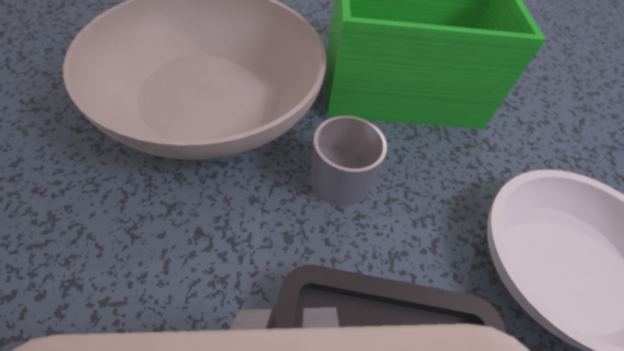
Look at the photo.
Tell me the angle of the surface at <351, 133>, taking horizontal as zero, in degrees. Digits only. 89
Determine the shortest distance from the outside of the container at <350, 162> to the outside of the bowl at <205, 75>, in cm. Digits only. 1.2
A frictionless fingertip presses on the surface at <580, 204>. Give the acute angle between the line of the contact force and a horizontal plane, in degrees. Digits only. 35
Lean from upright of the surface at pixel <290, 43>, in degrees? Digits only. 36
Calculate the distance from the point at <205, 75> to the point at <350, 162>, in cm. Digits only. 11.8
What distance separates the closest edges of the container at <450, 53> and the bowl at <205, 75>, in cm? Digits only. 0.5
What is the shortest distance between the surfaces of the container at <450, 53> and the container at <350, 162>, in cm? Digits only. 3.2
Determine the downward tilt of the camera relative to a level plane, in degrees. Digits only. 54
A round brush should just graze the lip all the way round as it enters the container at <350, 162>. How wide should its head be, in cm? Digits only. 3.4
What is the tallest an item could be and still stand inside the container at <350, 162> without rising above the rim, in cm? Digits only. 2.6
